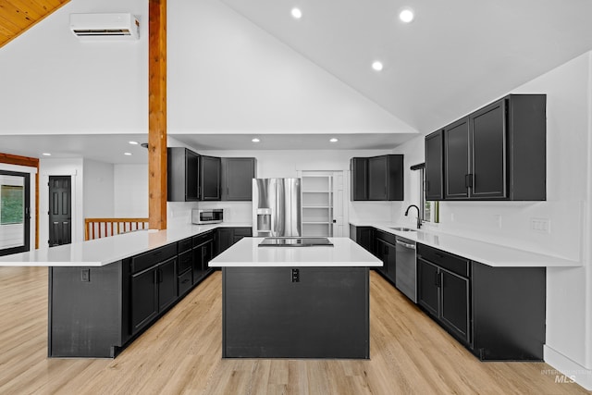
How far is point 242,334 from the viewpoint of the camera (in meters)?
2.65

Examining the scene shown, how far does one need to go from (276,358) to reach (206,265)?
9.40 feet

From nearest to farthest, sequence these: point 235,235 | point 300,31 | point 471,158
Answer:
point 471,158, point 300,31, point 235,235

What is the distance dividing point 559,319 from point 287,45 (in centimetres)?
447

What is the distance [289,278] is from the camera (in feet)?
8.73

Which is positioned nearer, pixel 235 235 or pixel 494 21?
pixel 494 21

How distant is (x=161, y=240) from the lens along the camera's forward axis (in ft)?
12.3

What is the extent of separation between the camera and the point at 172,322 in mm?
3453

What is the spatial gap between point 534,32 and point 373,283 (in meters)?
3.71

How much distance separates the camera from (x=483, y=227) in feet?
11.2

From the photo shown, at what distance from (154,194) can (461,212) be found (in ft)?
13.4

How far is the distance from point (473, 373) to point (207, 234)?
401 cm

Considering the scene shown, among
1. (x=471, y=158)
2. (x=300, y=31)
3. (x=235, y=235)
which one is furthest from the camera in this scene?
(x=235, y=235)

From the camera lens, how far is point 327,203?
259 inches

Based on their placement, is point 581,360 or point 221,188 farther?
point 221,188

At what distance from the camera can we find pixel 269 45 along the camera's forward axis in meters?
4.84

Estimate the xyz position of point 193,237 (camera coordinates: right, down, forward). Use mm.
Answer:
(-1440, 560, 4602)

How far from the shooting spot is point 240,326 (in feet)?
8.70

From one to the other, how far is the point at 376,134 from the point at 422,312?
8.55 ft

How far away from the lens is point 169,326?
336cm

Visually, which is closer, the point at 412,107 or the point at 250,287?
the point at 250,287

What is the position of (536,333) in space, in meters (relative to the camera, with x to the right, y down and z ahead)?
(1.91, 1.08, 2.59)

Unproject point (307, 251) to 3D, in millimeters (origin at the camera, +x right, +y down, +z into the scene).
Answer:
(103, 479, 2916)
